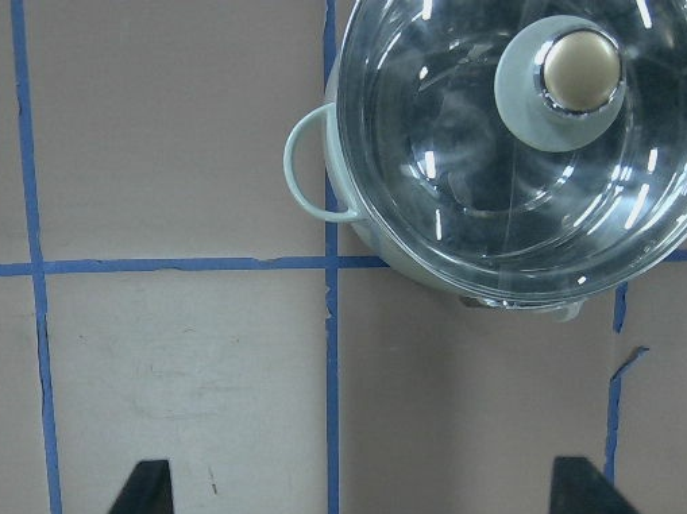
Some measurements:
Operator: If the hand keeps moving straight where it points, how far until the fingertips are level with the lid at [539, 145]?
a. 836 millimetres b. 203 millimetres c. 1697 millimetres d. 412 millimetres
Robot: b
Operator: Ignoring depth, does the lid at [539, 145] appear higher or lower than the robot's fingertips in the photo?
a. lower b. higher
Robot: b
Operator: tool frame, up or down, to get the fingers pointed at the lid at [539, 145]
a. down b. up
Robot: b
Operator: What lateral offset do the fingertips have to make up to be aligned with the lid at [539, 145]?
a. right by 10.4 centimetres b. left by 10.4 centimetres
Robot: a
